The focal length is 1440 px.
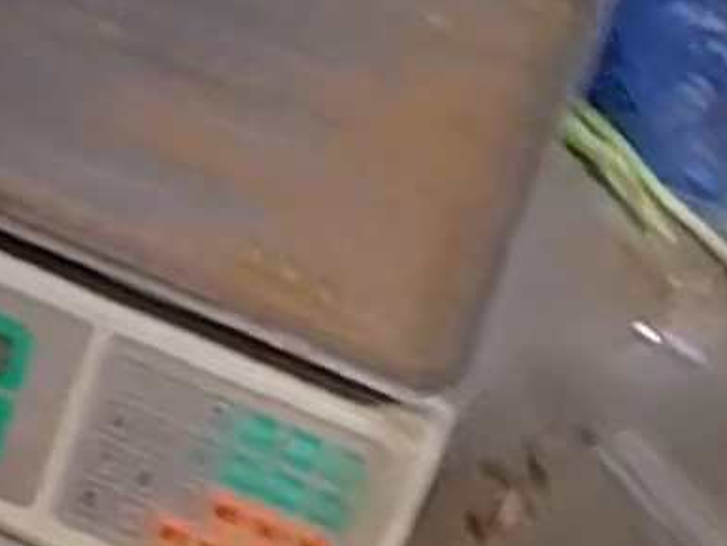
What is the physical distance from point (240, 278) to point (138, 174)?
0.206 ft

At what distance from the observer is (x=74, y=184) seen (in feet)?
1.876

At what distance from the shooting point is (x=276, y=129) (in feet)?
1.958

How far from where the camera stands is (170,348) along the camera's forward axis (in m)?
0.564

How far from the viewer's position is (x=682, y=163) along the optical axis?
74.8 centimetres

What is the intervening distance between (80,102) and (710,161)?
32.9 cm

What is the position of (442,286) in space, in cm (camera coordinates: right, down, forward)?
(2.8, 0.4, 55.3)

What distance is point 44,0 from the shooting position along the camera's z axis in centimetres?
60.8

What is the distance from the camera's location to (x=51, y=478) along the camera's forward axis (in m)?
0.584

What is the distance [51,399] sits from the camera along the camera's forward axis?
22.67 inches

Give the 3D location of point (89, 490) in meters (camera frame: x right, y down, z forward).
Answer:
(-0.111, 0.088, 0.582)

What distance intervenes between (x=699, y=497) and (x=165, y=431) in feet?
0.823

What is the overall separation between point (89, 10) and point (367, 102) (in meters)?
0.127

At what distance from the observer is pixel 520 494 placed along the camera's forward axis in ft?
2.180

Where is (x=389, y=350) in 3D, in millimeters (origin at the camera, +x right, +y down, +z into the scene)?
(9, 28, 548)

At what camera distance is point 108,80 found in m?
0.600

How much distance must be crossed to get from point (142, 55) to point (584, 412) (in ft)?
0.849
